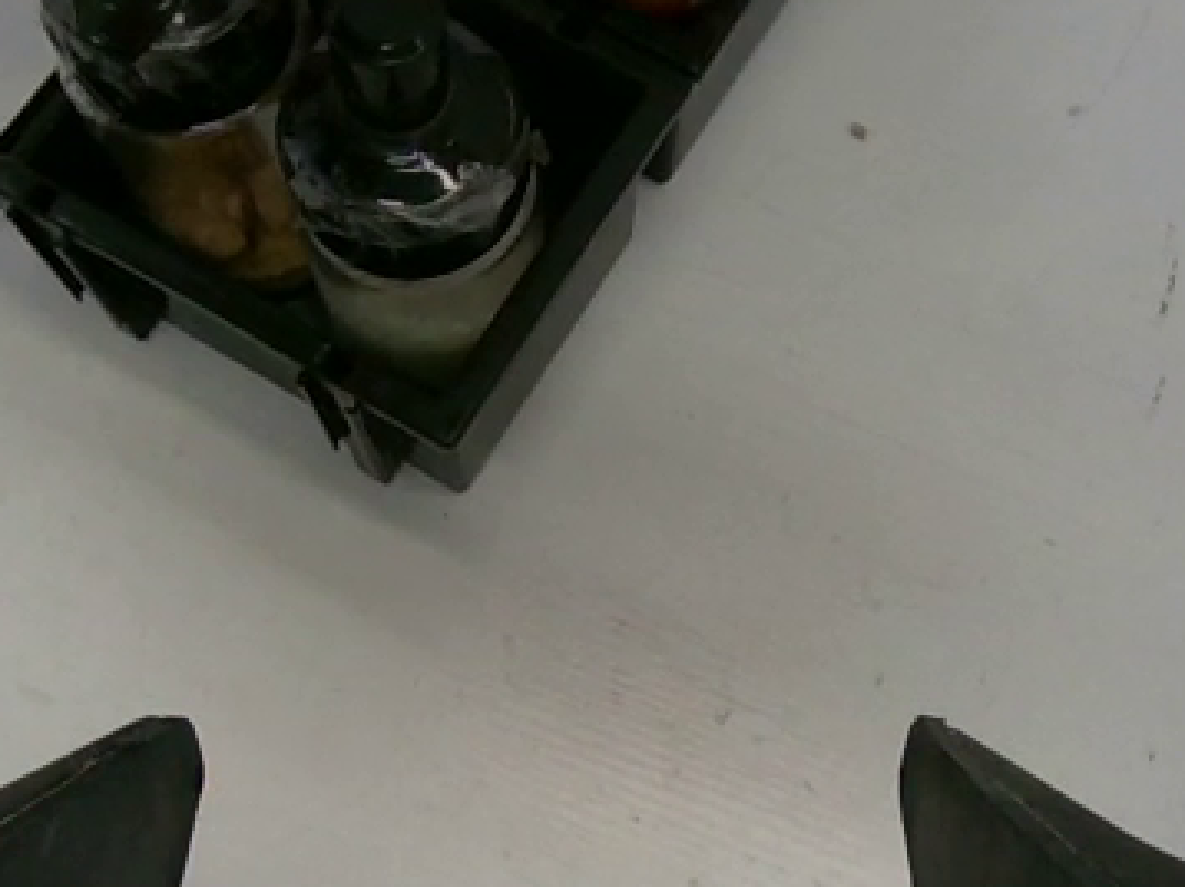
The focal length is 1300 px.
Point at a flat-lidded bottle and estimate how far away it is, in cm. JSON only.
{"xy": [412, 147], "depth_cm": 28.4}
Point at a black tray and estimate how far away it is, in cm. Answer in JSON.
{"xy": [623, 87], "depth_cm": 33.9}
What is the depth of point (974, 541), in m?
0.392
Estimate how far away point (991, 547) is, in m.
0.392
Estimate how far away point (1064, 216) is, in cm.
41.8
